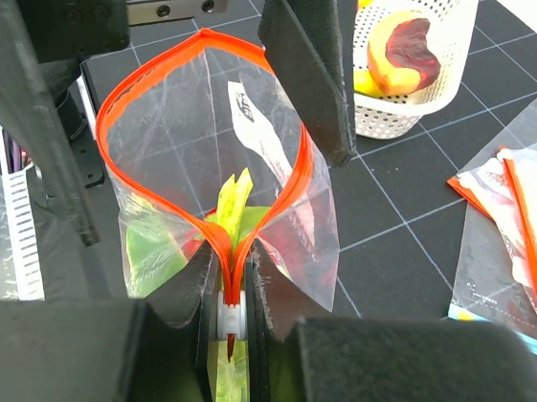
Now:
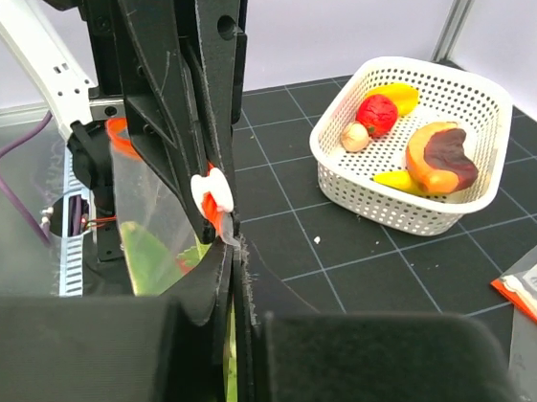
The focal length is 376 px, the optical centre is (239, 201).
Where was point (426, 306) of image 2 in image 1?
[386, 210]
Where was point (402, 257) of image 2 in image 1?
[363, 163]
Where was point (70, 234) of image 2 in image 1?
[11, 171]
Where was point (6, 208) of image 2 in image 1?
out of view
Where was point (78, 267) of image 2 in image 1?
[26, 206]
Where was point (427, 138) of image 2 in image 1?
[389, 31]
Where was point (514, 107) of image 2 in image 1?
out of view
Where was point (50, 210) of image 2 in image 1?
out of view
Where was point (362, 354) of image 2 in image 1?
on the gripper
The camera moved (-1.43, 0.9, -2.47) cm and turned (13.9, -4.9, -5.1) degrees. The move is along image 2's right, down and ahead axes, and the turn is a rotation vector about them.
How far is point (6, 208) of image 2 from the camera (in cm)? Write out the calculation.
Same point in image 1: out of view, so can't triangulate
Depth by eye ≈ 54.0 cm
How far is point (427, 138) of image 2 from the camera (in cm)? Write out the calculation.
Same point in image 1: (389, 31)
Lens distortion: small
Without the rotation = (389, 31) rotated by (-13.9, 4.9, 5.1) degrees = (426, 142)
Parallax in y = 142 - 138 = 4 px, too small to triangulate
Depth by eye ≈ 58.3 cm
